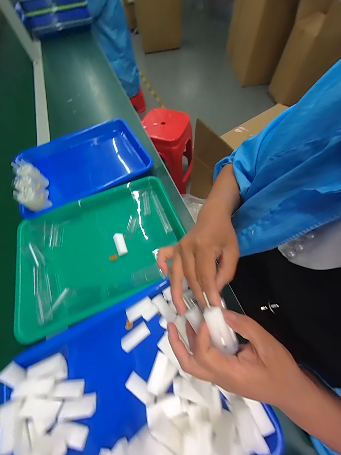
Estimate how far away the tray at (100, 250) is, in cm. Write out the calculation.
Opposite edges: (13, 317), (186, 231)
Real span ≈ 41.5 cm
Span in pixels = √((186 - 13)² + (317 - 231)²) = 193 px
Focal length ≈ 160 px
Distance = focal length · real span / span in pixels = 160 · 41.5 / 193 = 34.4 cm
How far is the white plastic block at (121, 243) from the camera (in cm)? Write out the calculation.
Opposite edges: (117, 233), (123, 255)
Real span ≈ 4.9 cm
Span in pixels = √((123 - 117)² + (255 - 233)²) = 23 px
Distance = focal length · real span / span in pixels = 160 · 4.9 / 23 = 34.1 cm
